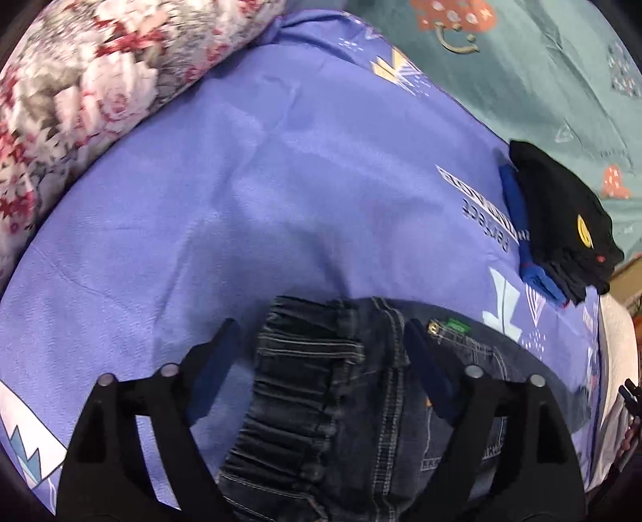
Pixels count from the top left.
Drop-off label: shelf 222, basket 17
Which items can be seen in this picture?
There is a floral pillow or cushion, printed bedding, folded clothes, a pair of dark jeans and the black gripper.

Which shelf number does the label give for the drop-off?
Shelf 222

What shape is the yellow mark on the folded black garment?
It is roughly oval.

I'd like the distance from the camera to the point at column 277, row 143. Tell me briefly.
190mm.

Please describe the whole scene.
A black gripper reaches over a purple-blue printed fabric with dark denim jeans lying on it. A floral cushion-like item sits at the upper left, and a green fabric with mushroom prints is at the upper right. Folded black and blue garments rest near the right side.

By what amount is the purple printed sheet located at column 281, row 193 deeper than the point at column 222, row 359? Tell me briefly.
Estimated 91mm.

